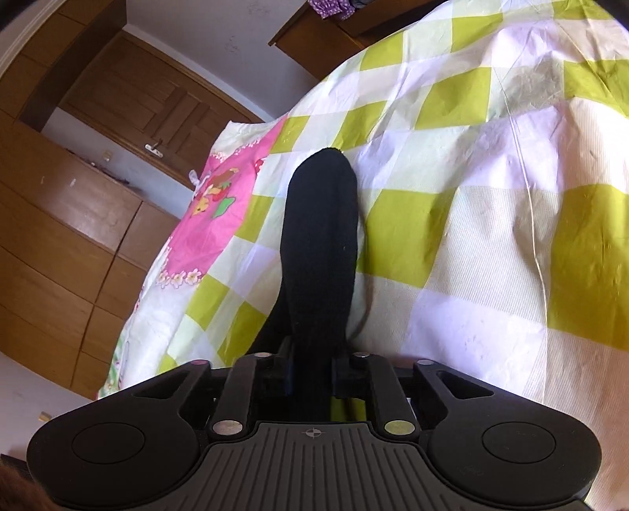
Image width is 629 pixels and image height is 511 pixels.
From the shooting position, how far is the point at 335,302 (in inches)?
5.27

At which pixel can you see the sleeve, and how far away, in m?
[320, 251], 0.150 m

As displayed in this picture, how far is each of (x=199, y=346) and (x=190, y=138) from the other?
247.8 cm

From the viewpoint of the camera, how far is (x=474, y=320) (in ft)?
0.316

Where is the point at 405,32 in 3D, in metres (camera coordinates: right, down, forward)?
(0.096, -0.256, 0.224)

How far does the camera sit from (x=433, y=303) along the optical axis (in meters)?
0.112

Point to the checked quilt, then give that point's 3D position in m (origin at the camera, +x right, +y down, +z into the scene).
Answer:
(491, 236), at (0.074, -0.015, 0.108)

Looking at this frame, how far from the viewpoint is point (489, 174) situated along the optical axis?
119 mm

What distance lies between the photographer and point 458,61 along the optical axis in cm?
16.3

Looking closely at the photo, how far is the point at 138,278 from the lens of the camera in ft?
5.844

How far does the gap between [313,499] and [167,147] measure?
105.03 inches

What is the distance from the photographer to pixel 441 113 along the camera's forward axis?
16.4 cm

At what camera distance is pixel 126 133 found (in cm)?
189.4

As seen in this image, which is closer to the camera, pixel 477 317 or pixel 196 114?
pixel 477 317

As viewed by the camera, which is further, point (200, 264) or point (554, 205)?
point (200, 264)

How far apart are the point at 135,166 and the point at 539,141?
2.642m

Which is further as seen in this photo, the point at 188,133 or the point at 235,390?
the point at 188,133

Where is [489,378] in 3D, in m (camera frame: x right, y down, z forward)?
(0.060, 0.037, 0.083)

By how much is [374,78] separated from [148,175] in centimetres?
243.7
